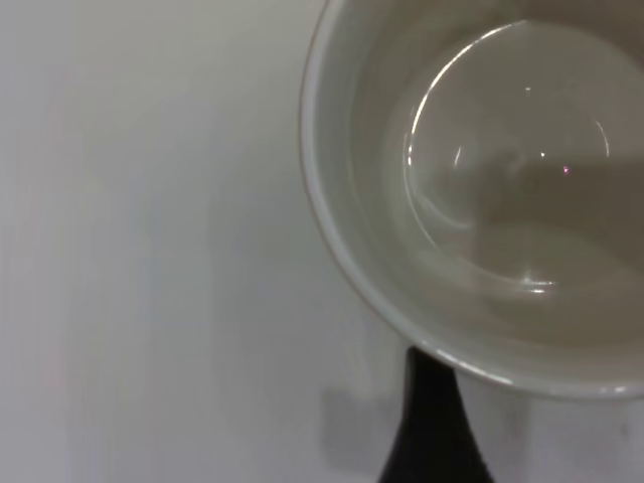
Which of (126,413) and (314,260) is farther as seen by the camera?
(126,413)

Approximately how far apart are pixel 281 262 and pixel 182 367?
0.054 metres

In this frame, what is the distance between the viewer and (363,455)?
20.1 cm

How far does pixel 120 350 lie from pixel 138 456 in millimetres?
39

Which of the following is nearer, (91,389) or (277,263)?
(277,263)

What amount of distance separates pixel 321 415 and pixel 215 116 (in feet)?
0.351

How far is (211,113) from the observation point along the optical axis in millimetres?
211

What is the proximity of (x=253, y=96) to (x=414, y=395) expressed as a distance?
0.134 meters

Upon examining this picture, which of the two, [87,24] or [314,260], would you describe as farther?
[87,24]

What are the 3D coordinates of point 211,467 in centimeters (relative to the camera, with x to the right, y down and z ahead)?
(-4.1, 7.7, 21.8)

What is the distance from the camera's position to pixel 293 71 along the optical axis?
20.3 centimetres

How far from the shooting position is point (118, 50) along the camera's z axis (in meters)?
0.220

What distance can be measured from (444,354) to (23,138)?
0.625ft

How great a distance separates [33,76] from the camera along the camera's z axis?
0.230 m

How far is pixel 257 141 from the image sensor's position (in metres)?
0.206

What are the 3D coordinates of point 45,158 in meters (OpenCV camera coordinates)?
(-0.105, -0.033, 0.230)

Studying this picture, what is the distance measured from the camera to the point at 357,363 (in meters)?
0.200

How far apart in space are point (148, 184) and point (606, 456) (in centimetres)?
17.1

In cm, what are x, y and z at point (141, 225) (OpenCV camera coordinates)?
(-6.7, -0.8, 22.1)

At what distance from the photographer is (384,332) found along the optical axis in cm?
19.9

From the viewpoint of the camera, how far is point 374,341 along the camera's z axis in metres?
0.198
